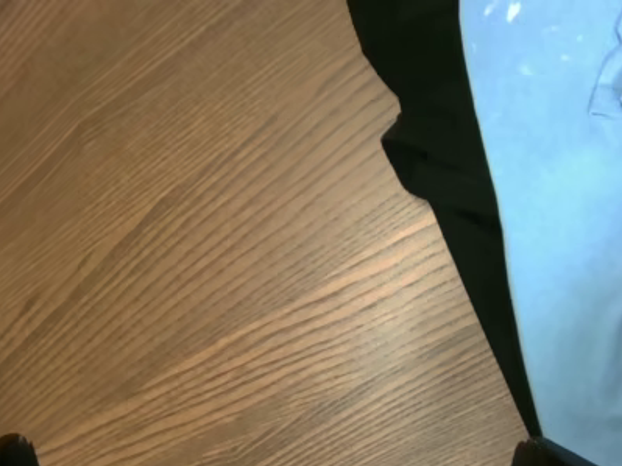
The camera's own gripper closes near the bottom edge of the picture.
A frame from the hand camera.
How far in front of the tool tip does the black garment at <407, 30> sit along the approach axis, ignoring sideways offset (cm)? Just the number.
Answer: 27
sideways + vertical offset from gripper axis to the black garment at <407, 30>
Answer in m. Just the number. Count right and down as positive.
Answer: 0.08, -0.08
